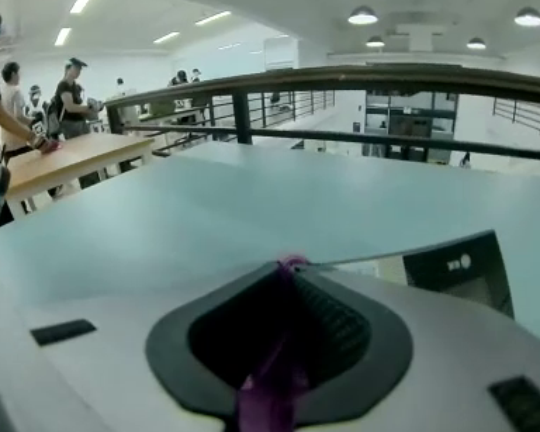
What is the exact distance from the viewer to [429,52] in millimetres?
3629

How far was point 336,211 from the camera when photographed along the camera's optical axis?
0.360 metres

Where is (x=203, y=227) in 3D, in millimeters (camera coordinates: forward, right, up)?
(353, -110, -21)

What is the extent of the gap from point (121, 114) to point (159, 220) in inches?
67.07

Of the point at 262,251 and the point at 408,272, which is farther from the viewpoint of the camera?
the point at 262,251

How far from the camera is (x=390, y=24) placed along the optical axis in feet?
10.817

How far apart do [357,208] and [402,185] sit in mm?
147

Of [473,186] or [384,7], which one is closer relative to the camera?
[473,186]

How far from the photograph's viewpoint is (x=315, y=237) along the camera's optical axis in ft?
1.023

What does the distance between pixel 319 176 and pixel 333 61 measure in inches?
261.32

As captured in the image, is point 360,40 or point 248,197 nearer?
point 248,197

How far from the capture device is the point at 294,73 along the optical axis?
1.963 ft

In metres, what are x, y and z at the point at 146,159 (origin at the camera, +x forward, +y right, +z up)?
(1.075, -0.694, 0.281)

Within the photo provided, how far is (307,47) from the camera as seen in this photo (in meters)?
4.104

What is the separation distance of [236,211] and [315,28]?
17.119 ft

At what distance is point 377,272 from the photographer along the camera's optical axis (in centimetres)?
12.7

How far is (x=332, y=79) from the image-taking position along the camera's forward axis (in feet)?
1.793
